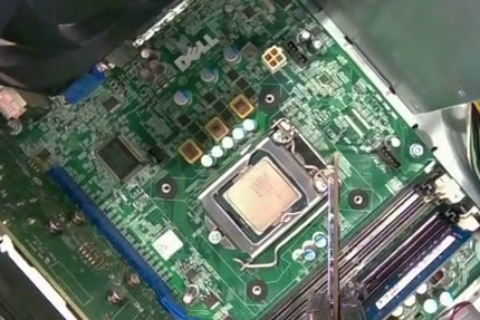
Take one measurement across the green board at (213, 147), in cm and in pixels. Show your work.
True size ≈ 17.8 cm
Endpoints: (49, 278), (340, 48)
Size in the image = √((340 - 49)² + (278 - 48)²) = 371 px
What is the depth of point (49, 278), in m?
0.168
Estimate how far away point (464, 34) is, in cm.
15.0
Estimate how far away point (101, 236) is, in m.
0.224
